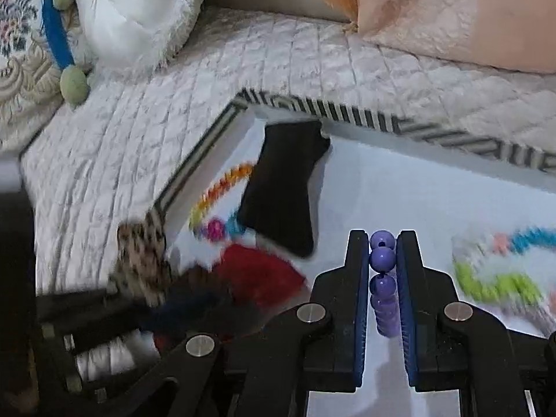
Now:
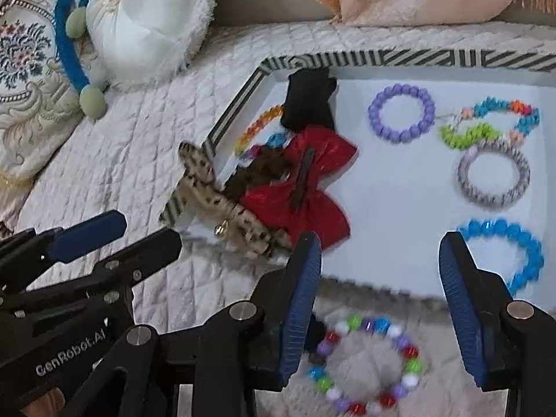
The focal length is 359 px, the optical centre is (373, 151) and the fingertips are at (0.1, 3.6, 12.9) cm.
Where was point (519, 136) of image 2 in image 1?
out of view
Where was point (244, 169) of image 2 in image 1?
[192, 264]
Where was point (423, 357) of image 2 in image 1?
out of view
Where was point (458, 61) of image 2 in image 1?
[505, 155]
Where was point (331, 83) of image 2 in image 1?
[321, 144]
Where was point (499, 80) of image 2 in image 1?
[555, 190]
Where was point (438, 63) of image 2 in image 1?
[477, 151]
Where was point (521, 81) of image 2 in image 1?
out of view
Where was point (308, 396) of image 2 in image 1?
out of view
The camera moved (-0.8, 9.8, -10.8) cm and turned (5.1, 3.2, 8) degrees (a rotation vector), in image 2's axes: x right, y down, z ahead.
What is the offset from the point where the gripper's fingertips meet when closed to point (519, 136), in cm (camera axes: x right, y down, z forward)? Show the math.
In image 1: out of view, so can't triangulate
Estimated depth ~ 27.4 cm
Right of the camera ~ 11.8 cm
Down from the camera ~ -1.2 cm
From the fingertips = (right, down, depth) - fingertips = (11.8, -1.2, 27.4) - (0.1, 3.6, 12.9) = (11.7, -4.8, 14.5) cm
Between the fingers? no
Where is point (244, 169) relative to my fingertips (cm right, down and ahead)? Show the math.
In image 1: (192, 264)
Lens distortion: too large to triangulate
Estimated depth ~ 30.2 cm
Right of the camera ~ -11.4 cm
Down from the camera ~ 1.6 cm
From the fingertips = (right, down, depth) - fingertips = (-11.4, 1.6, 30.2) - (0.1, 3.6, 12.9) = (-11.5, -2.0, 17.3) cm
Between the fingers? no
